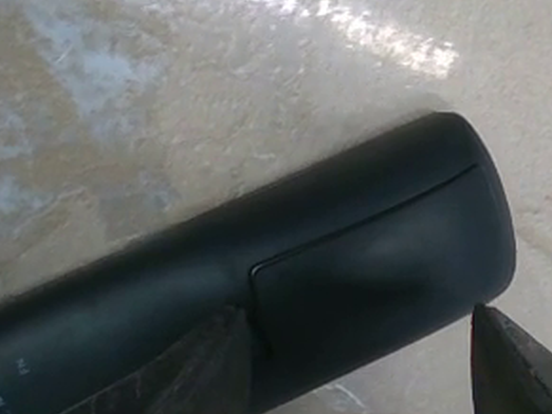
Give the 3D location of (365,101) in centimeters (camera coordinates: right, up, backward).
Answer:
(2.0, 2.4, -16.9)

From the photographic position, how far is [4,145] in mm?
155

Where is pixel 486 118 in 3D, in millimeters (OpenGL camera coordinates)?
(51, 21, -177)

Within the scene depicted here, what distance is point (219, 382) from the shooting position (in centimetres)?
11.3

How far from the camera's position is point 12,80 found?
0.500 feet

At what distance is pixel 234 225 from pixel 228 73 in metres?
0.032

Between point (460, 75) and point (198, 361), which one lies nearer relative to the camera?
point (198, 361)

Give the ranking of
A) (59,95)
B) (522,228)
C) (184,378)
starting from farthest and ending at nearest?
(522,228)
(59,95)
(184,378)

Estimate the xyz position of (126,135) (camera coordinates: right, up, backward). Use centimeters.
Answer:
(-3.0, 1.5, -16.0)

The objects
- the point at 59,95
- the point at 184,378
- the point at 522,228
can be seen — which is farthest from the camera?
the point at 522,228

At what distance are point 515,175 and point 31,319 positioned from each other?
11.6 centimetres

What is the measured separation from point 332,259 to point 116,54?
60 mm

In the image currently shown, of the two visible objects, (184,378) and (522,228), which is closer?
(184,378)

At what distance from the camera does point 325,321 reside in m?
0.156

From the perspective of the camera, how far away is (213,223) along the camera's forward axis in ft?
0.518

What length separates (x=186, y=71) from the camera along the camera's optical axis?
15.9cm

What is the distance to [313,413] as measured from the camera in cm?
18.5

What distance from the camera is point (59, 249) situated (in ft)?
0.531

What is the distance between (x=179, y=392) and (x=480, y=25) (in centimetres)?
11.5

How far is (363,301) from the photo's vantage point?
6.17 inches

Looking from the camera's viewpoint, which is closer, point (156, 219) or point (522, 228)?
point (156, 219)

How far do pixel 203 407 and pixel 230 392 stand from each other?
0.058 ft

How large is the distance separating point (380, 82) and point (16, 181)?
8.0 cm
